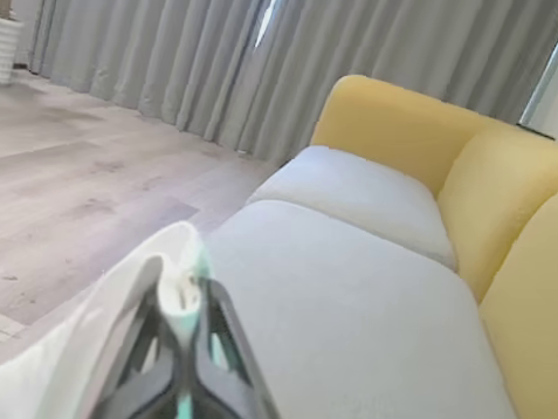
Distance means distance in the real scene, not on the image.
[request] Any idea how far the spot at pixel (x=337, y=74) is from the spot at pixel (x=351, y=245)? A rough figure will do. Answer in a sentence.
[reply] I get 8 ft.
[request] Looking at this photo, is the spot at pixel (x=181, y=98) or the spot at pixel (x=351, y=245) farther from where the picture was taken? Answer in a sentence.
[reply] The spot at pixel (x=181, y=98) is the more distant one.
[request] Checking: how far is the spot at pixel (x=445, y=139) from my camera right now? A rough figure will do. Answer in a sentence.
[reply] The camera is 8 ft from the spot at pixel (x=445, y=139).
[request] Between the spot at pixel (x=337, y=74) and the spot at pixel (x=130, y=163), which is nearer the lens? Tell me briefly.
[reply] Going with the spot at pixel (x=130, y=163).
[request] How far does the spot at pixel (x=128, y=97) lie from the point of view of this shot? A rough figure will do. Answer in a sentence.
[reply] It's roughly 12 ft from the lens.
[request] Tell me the distance from the viewpoint to the spot at pixel (x=46, y=4). A rough figure will do. Tell me briefly.
[reply] Estimated at 12 ft.
[request] How much distance lies between the spot at pixel (x=128, y=97) and the spot at pixel (x=445, y=139), point to point? A rough figure will do. Tell me briefly.
[reply] Close to 7 ft.
